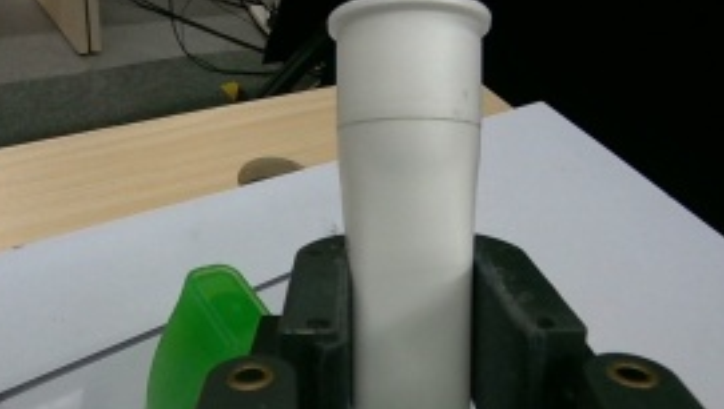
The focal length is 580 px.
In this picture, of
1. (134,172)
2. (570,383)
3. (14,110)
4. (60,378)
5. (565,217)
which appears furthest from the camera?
(14,110)

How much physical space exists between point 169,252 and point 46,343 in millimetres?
69

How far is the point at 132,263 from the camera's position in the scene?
0.878ft

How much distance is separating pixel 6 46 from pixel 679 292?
168.4 centimetres

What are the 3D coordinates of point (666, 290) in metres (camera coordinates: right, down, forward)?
(0.184, 0.052, 0.348)

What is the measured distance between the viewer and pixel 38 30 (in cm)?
161.0

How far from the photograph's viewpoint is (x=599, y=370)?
6.9 centimetres

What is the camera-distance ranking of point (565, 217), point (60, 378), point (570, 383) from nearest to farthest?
point (570, 383) < point (60, 378) < point (565, 217)

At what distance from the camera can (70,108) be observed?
1403mm

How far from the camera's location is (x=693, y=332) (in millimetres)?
326

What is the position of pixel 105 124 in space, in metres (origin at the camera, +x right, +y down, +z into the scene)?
(-0.611, -0.190, 1.391)

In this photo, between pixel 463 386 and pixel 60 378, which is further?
pixel 60 378

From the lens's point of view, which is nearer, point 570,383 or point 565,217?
point 570,383

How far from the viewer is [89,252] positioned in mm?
266

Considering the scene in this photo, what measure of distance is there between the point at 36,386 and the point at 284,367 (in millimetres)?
190

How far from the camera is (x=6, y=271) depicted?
0.25 m

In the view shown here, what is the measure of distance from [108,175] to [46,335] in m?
0.13

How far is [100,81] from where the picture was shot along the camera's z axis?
1.51m

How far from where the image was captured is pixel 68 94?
4.707ft

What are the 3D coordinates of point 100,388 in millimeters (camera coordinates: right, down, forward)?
(-102, 72, 219)

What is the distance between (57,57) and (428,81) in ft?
5.60

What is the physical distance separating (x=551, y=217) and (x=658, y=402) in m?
0.32

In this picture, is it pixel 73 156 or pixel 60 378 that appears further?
pixel 73 156
